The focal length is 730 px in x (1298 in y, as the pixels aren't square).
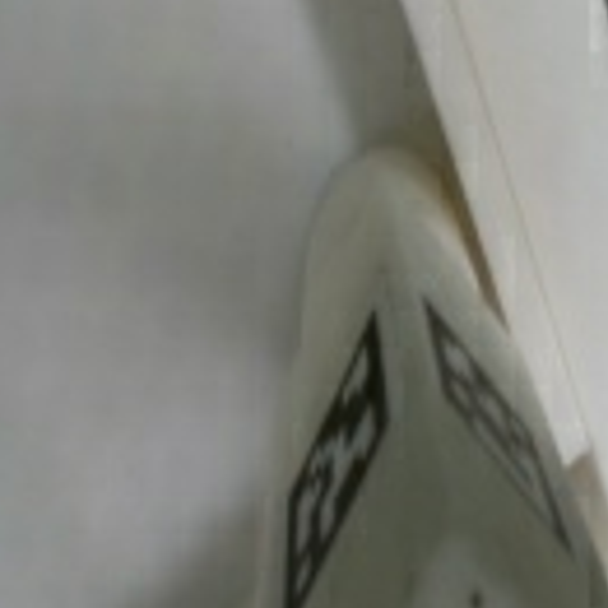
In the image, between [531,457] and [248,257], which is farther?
[248,257]

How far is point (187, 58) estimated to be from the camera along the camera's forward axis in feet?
0.472

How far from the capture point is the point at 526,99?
11.7cm

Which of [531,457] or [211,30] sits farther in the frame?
[211,30]

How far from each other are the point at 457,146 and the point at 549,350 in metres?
0.027

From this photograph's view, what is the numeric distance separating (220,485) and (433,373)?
0.088m

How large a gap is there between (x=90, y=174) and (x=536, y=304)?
86 millimetres

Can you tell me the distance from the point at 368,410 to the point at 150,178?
0.076 metres

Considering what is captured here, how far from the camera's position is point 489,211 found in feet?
0.396

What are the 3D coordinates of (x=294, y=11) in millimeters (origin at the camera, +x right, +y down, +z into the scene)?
(-2, -31, 141)

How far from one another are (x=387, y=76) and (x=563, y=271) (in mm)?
41

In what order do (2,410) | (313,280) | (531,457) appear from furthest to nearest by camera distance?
(2,410), (313,280), (531,457)

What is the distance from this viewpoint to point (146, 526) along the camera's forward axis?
0.533ft

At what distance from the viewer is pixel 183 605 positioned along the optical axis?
166mm

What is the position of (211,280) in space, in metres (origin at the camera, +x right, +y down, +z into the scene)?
(-0.019, -0.003, 0.152)

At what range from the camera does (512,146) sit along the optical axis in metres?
0.118

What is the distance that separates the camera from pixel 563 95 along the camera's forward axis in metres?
0.117

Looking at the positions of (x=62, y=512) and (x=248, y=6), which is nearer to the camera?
(x=248, y=6)

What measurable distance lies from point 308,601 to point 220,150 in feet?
0.251

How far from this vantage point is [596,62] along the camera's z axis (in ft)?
0.378

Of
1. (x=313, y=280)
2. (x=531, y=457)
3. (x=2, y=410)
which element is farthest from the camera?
(x=2, y=410)

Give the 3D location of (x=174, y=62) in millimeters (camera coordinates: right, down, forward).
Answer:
(-25, -26, 144)

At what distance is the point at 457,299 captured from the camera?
0.360 ft
